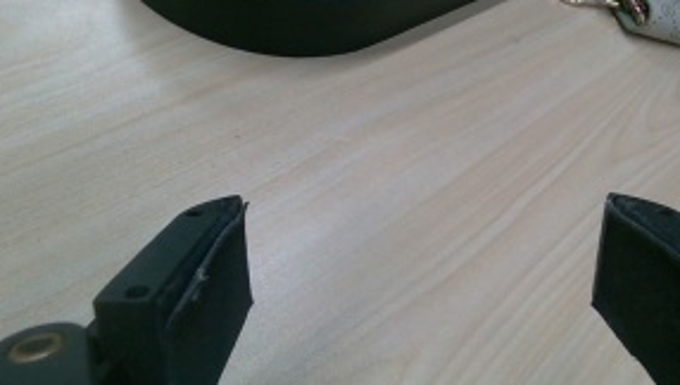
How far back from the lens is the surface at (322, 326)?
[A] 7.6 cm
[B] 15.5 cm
B
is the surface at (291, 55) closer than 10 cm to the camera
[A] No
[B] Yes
A
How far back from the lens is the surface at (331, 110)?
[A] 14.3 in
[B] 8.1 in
B
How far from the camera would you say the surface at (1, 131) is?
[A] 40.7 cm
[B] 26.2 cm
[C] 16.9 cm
C
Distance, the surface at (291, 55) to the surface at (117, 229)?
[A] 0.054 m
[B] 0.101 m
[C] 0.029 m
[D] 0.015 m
B
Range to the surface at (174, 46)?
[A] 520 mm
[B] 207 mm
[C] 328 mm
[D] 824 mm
B
